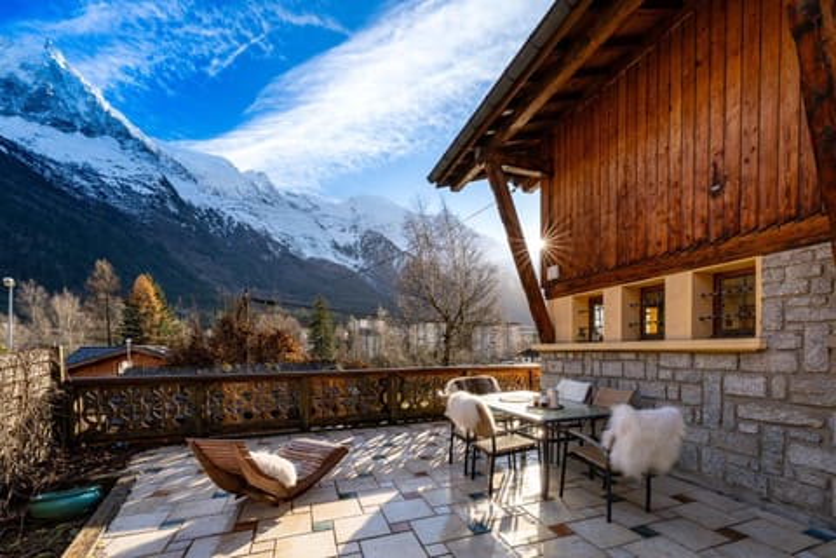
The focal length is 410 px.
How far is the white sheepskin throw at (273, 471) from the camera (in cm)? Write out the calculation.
Endpoints: (249, 451), (297, 482)
Actual size ≈ 42.3 cm
Size in pixels = √((297 − 249)² + (482 − 451)²) = 57 px
Depth = focal length × actual size ÷ size in pixels = 410 × 42.3 ÷ 57 = 304.3 cm
